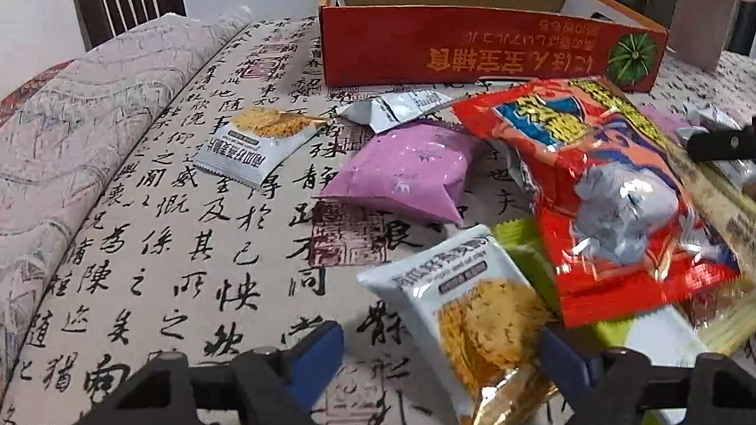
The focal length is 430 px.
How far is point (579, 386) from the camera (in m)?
0.099
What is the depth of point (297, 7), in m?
1.560
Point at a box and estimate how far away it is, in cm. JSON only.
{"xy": [435, 25], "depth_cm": 31.8}
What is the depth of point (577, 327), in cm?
14.4
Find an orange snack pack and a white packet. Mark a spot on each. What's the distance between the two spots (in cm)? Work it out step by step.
Orange snack pack: pixel (628, 242), depth ≈ 16.0 cm
White packet: pixel (384, 112), depth ≈ 25.8 cm
Offset in the image plane ≈ 13.3 cm
Depth offset = 25.8 - 16.0 = 9.8 cm
Total distance = √(offset in the image plane² + depth offset²) = √(13.3² + 9.8²) = 16.5 cm
